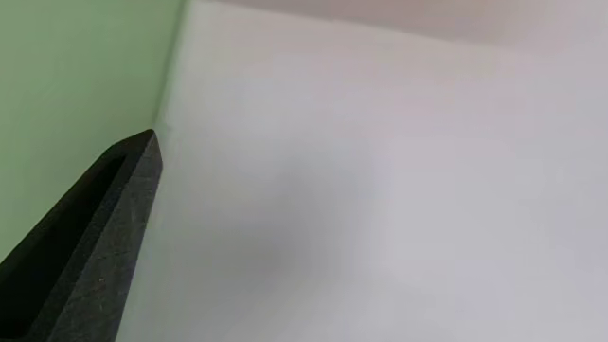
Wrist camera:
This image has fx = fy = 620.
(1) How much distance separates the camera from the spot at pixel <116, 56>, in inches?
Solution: 14.2 in.
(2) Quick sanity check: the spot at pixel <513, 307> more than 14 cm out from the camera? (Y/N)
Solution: Y.
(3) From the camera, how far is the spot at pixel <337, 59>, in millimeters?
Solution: 370 mm.
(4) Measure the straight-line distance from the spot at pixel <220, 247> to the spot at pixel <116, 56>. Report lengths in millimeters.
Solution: 128 mm.
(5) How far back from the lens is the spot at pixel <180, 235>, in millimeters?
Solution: 329 mm.
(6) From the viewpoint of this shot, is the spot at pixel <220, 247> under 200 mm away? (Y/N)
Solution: N.
